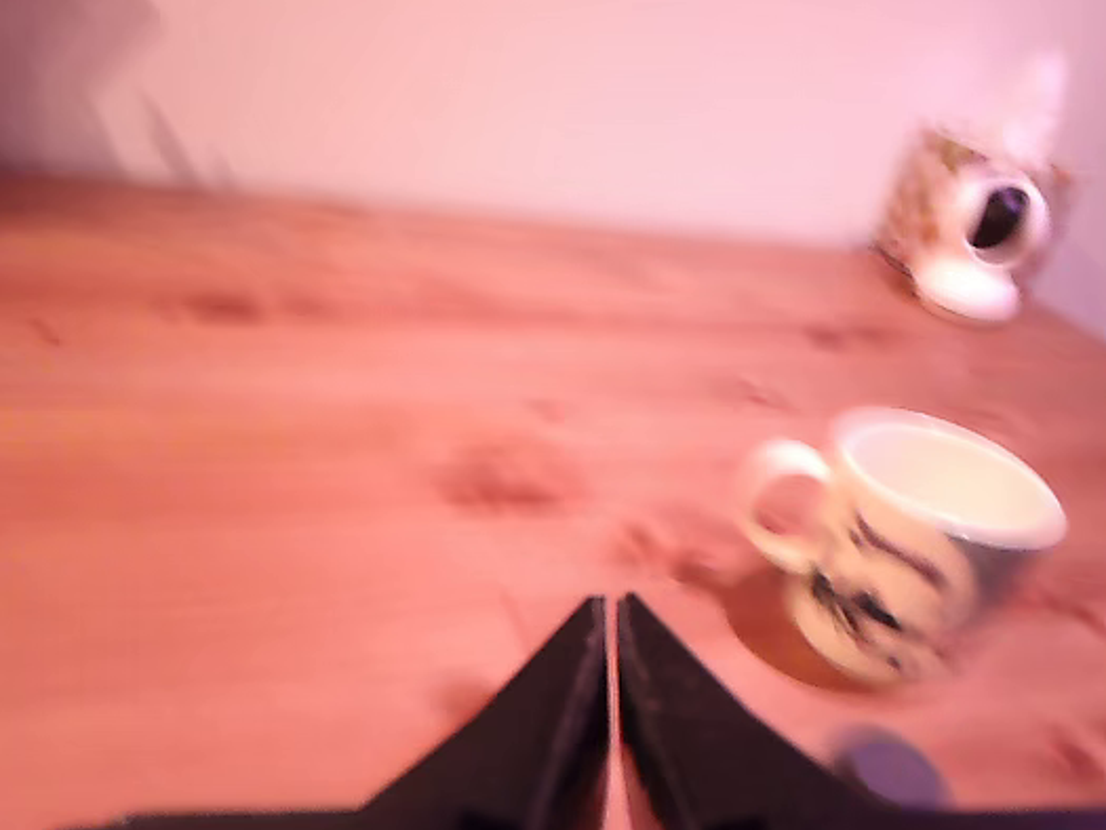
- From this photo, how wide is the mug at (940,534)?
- 95 millimetres
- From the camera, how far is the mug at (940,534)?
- 332 millimetres
